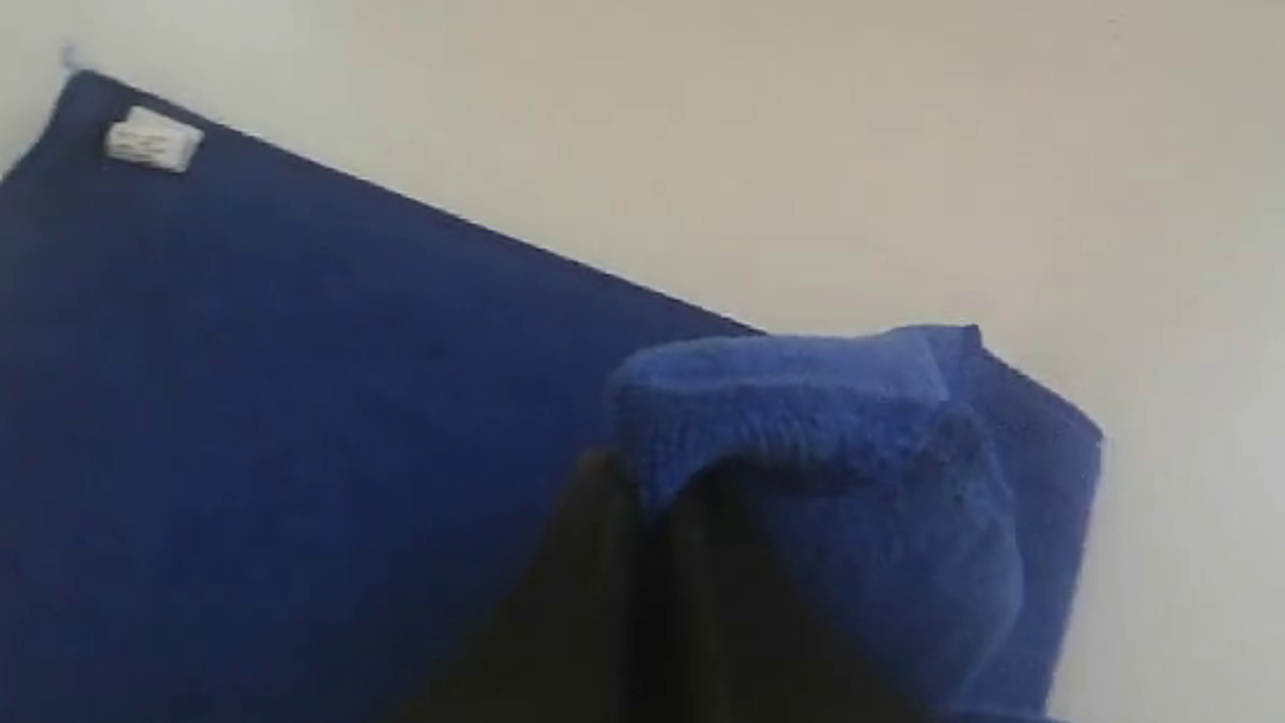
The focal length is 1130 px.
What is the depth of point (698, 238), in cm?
39.5
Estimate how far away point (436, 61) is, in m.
0.426
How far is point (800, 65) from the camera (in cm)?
42.6
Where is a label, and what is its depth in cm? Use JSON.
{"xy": [153, 146], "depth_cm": 40.8}
